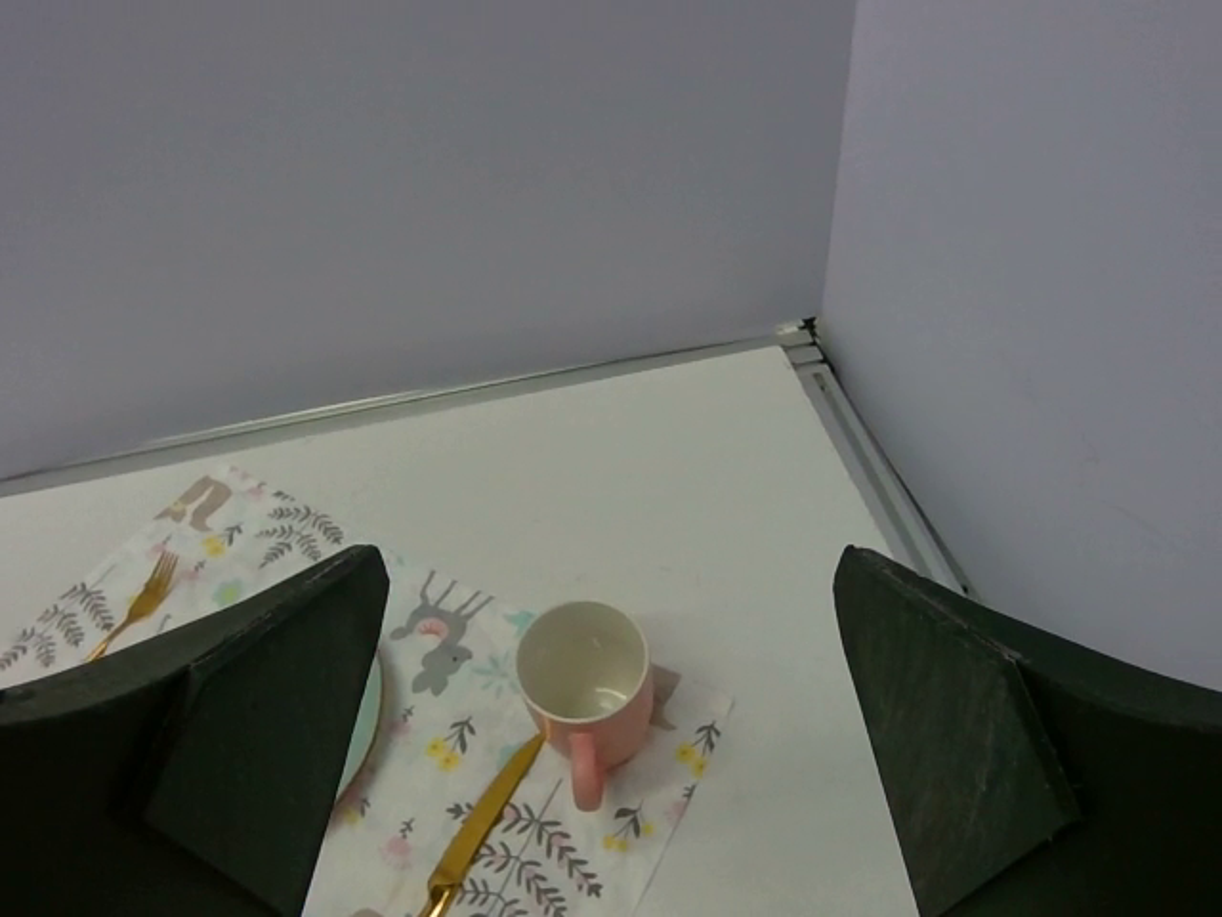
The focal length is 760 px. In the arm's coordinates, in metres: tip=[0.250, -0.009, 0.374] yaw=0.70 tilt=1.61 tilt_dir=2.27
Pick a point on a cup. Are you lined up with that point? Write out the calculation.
Cup: pixel (583, 654)
Spot straight below the gripper: below the image
Gap right in the image ~ -0.053 m
Gap up in the image ~ 0.158 m
Image right, in the arm's axes = (cos(yaw), sin(yaw)) = (cos(0.70), sin(0.70)) = (0.765, 0.644)
Image up, in the arm's axes = (-sin(yaw), cos(yaw)) = (-0.644, 0.765)
Move = gap right * image right + gap up * image up = -0.053 * (0.765, 0.644) + 0.158 * (-0.644, 0.765) = (-0.142, 0.087) m
New position = tip + move = (0.250, -0.009) + (-0.142, 0.087) = (0.108, 0.078) m
Length of the move = sqrt((-0.142)**2 + 0.087**2) = 0.167 m
Lined up (within 0.02 m)? 0.167 >= 0.02, so no
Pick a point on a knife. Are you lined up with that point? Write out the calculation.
Knife: pixel (447, 877)
Spot straight below the gripper: below the image
Gap right in the image ~ -0.139 m
Gap up in the image ~ 0.036 m
Image right, in the arm's axes = (cos(yaw), sin(yaw)) = (cos(0.70), sin(0.70)) = (0.765, 0.644)
Image up, in the arm's axes = (-sin(yaw), cos(yaw)) = (-0.644, 0.765)
Move = gap right * image right + gap up * image up = -0.139 * (0.765, 0.644) + 0.036 * (-0.644, 0.765) = (-0.130, -0.062) m
New position = tip + move = (0.250, -0.009) + (-0.130, -0.062) = (0.120, -0.071) m
Length of the move = sqrt((-0.130)**2 + (-0.062)**2) = 0.144 m
Lined up (within 0.02 m)? 0.144 >= 0.02, so no
